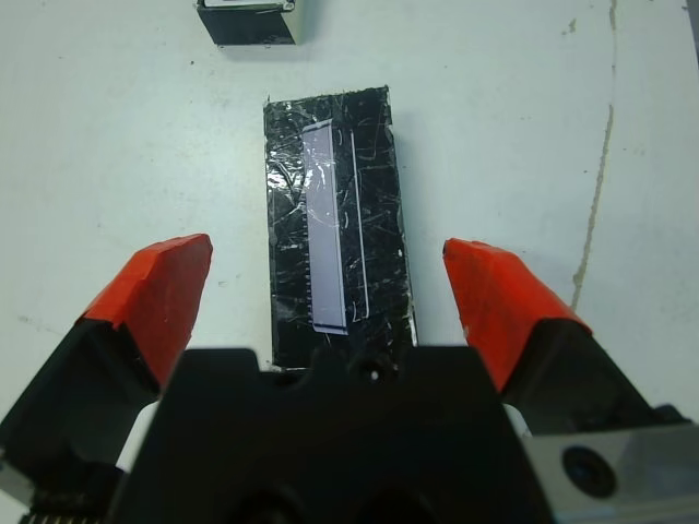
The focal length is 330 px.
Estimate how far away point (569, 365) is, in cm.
6.9
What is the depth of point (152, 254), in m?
0.09
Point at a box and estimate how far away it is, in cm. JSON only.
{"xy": [236, 22], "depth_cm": 16.8}
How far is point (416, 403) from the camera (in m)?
0.05
